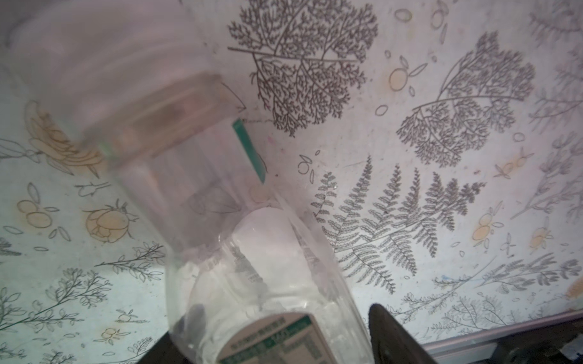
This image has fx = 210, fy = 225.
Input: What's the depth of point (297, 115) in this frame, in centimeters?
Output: The camera is 10.0 centimeters from point (297, 115).
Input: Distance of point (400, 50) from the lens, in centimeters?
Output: 9.9 centimeters or so.
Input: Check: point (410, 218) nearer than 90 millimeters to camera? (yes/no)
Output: no
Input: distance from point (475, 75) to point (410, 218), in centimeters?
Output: Roughly 7.6 centimeters.
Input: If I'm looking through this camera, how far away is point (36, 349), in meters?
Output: Depth: 0.114 meters.
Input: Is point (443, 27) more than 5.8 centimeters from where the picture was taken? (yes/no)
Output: yes
